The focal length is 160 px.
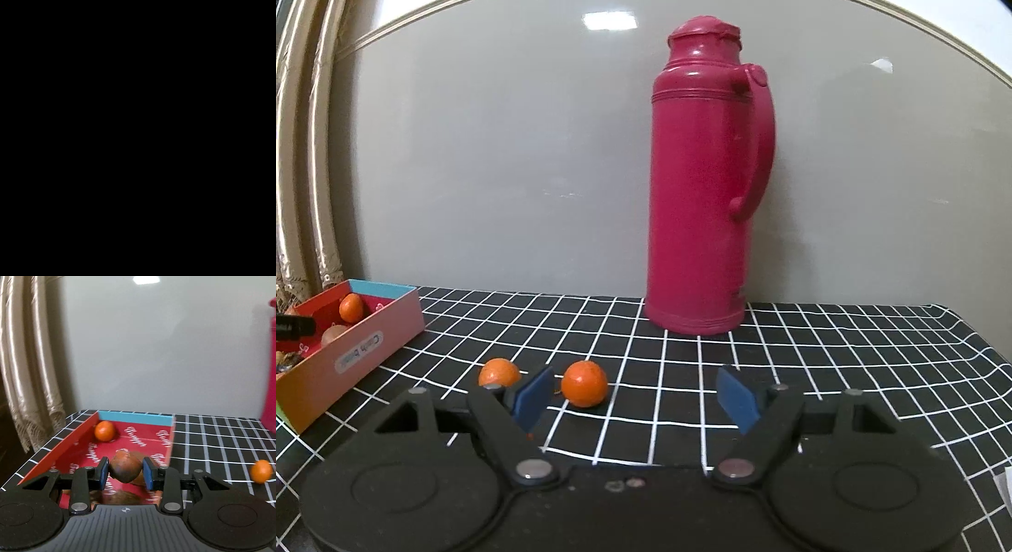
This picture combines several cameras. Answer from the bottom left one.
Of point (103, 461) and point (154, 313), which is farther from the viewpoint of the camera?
point (154, 313)

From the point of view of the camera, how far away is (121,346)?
17.71 inches

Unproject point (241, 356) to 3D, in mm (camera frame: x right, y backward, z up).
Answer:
(301, -366, 168)

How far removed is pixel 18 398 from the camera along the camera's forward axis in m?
0.416

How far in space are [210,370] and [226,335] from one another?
122mm

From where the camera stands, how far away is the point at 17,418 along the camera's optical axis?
44.4 centimetres

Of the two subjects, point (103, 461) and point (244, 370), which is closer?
point (103, 461)

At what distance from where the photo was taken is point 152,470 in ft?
0.343

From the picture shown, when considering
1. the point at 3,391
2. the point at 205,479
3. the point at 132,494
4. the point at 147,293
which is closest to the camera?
the point at 205,479

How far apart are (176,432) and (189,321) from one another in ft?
0.999

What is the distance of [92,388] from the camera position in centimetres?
53.5

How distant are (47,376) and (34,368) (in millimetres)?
62

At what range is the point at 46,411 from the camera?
1.667 ft

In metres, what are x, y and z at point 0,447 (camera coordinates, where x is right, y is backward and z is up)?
(-0.576, -0.469, -0.137)

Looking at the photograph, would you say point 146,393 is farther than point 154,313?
Yes

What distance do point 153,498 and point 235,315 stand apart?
1.611ft

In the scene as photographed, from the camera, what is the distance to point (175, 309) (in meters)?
0.367

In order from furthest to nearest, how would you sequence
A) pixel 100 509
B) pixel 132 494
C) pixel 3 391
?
pixel 3 391
pixel 132 494
pixel 100 509

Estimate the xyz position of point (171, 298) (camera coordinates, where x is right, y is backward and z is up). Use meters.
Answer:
(0.102, -0.354, 0.327)

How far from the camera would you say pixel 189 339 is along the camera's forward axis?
1.289 feet

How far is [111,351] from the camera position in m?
0.464

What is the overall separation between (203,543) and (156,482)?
5.9cm

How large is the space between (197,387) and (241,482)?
30.1 cm
